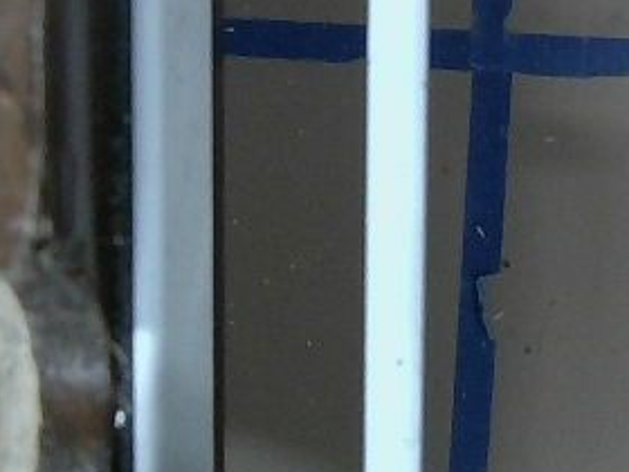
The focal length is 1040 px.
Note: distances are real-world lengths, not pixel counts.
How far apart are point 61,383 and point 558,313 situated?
155 millimetres

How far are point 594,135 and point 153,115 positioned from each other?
14.2 cm

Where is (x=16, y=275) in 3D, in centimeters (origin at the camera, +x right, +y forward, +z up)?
(-3.1, 11.5, -0.4)

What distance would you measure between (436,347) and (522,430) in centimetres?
2.9

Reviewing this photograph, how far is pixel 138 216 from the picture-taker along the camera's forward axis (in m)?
0.129

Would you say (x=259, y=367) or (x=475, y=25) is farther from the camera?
(x=259, y=367)

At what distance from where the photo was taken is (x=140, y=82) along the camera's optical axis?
0.126 metres

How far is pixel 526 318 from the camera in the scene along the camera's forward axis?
0.254 m

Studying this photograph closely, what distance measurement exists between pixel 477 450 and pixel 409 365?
139mm

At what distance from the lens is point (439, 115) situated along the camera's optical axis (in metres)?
0.254

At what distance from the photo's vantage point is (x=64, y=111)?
11.3 cm

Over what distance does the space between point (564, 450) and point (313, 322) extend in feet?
0.234

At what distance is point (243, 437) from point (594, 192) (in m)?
0.115

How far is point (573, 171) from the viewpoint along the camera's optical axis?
0.801ft

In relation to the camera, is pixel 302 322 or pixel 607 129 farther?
pixel 302 322

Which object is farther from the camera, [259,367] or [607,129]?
[259,367]

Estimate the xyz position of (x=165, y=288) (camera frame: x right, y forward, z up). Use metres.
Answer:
(-0.018, 0.133, -0.006)

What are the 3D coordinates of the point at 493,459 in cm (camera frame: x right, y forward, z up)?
(4.5, 26.2, -5.6)

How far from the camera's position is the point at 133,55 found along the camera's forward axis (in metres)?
0.125

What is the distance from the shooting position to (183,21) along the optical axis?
0.135 m

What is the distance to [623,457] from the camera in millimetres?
249
